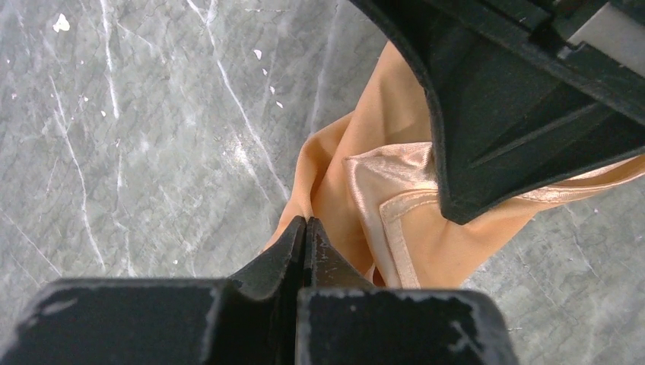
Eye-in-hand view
Is the cloth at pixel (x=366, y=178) to the gripper's left or to its right?
1. left
2. right

2

The cloth — how far ahead of the fingertips along the approach axis?
1. 0.7 inches
2. 1.3 inches
3. 2.5 inches

1

